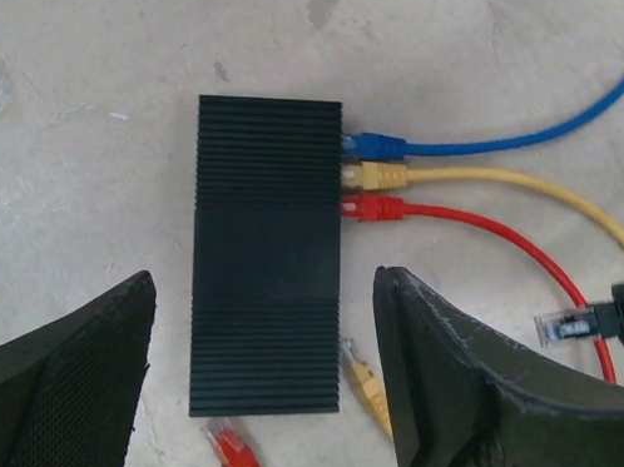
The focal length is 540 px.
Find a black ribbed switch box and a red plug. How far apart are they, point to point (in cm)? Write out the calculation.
Black ribbed switch box: pixel (268, 139), depth ≈ 24.0 cm
Red plug: pixel (236, 455), depth ≈ 24.3 cm
Difference in the image plane ≈ 14.4 cm
Depth difference = 24.3 - 24.0 = 0.3 cm
Straight-line distance = √(difference in the image plane² + depth difference²) = √(14.4² + 0.3²) = 14.4 cm
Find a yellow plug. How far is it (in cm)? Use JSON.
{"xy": [369, 175], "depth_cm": 25.5}
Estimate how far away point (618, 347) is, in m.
0.284
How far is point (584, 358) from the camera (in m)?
0.281
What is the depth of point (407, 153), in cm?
26.3
